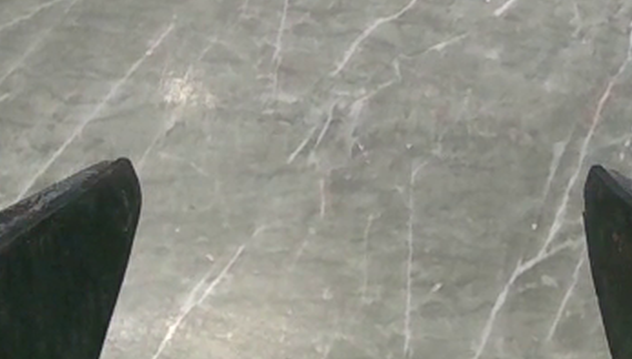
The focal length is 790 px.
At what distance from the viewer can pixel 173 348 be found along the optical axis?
1.300ft

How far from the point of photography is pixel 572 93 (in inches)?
17.23

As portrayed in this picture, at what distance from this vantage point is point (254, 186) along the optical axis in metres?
0.418

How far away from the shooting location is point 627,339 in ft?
0.399

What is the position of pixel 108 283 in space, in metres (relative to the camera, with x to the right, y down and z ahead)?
(-0.036, 0.018, 0.144)

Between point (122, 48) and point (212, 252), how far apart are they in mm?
124

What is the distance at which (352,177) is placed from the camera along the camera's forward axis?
0.421 metres

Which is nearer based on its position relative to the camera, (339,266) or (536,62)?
(339,266)

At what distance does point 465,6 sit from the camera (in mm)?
451

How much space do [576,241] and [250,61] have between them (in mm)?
202

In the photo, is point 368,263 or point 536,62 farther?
point 536,62

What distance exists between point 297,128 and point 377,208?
0.061 m

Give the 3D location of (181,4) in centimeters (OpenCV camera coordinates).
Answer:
(-7.5, -9.9, 44.5)

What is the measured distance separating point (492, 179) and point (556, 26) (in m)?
0.105

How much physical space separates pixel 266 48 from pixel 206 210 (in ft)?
0.316

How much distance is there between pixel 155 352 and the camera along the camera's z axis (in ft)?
1.298

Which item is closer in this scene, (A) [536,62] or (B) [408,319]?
(B) [408,319]

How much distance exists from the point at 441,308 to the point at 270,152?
0.120m

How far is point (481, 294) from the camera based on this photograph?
16.00 inches

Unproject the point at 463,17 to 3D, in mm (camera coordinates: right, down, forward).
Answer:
(87, -95, 449)

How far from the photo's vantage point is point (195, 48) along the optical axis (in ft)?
1.439
